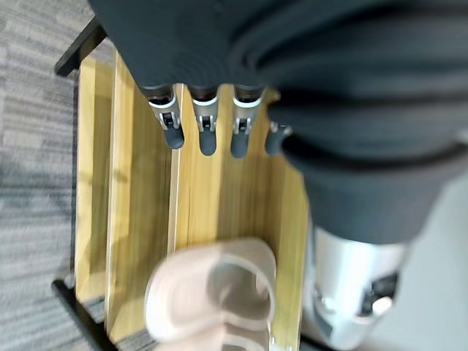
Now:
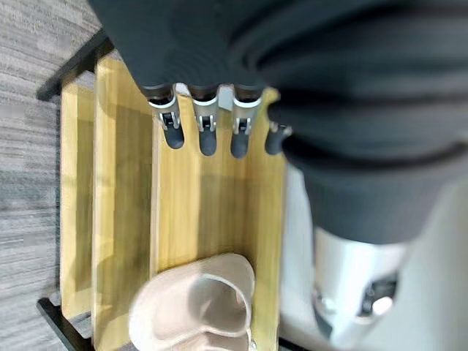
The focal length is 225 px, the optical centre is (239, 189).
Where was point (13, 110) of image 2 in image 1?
[31, 86]
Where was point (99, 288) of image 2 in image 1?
[114, 269]
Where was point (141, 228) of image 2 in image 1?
[157, 210]
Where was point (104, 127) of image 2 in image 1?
[122, 100]
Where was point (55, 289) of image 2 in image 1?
[69, 271]
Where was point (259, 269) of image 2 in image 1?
[281, 258]
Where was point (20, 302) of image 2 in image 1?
[36, 282]
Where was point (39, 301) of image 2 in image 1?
[53, 282]
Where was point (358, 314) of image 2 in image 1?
on the gripper
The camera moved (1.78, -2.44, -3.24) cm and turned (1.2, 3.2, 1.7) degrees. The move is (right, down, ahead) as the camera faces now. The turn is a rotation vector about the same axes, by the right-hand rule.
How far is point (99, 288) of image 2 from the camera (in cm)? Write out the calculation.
In image 1: (114, 269)
Lens distortion: small
Corrected for the turn = (114, 269) rotated by (-1.2, -3.2, -1.7) degrees = (99, 281)
Shift in y = 281 − 288 = -7 px, too small to triangulate
Depth ≈ 39.6 cm
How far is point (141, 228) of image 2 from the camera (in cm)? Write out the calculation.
In image 1: (157, 210)
Lens distortion: small
Corrected for the turn = (157, 210) rotated by (-1.2, -3.2, -1.7) degrees = (143, 218)
Shift in y = 218 − 228 = -10 px
Pixels from centre = 218 − 189 = 29 px
Depth = (focal length × move down − pixels from centre × move ahead) / shift = (225 × (-2.44) − 29 × (-3.24)) / (-10) = (-549 − (-93.96)) / (-10) = -455.04 / (-10) = 45.5 cm
